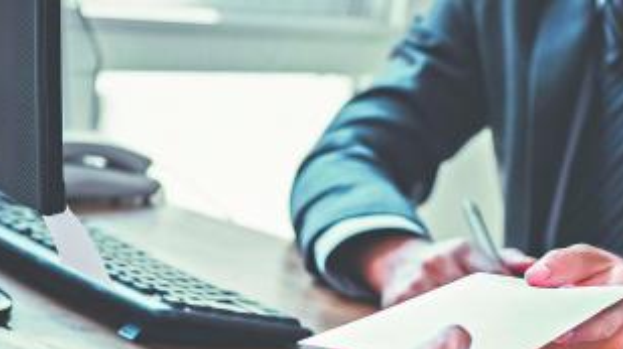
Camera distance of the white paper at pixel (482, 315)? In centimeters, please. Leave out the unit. 139.6
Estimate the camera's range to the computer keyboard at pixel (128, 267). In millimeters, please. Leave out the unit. 1665
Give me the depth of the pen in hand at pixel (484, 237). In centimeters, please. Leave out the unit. 176.2
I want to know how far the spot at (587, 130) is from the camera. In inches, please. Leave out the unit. 77.5
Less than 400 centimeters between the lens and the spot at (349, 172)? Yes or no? Yes.
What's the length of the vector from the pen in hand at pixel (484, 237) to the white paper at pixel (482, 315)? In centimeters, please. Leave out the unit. 37.3
